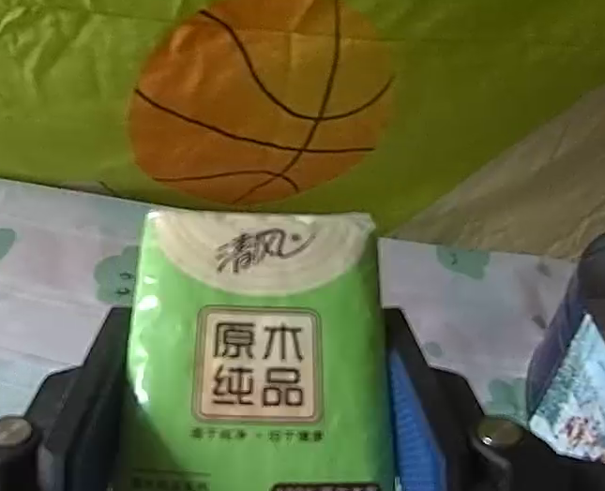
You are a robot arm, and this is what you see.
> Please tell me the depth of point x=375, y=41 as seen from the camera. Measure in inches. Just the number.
11.5
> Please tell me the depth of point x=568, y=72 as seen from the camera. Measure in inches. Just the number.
12.7
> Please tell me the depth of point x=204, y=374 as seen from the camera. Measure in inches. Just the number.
3.9
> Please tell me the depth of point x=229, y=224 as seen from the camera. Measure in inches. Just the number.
4.6
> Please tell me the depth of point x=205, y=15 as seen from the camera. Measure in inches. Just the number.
10.9
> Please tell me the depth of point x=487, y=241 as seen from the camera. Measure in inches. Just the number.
16.2
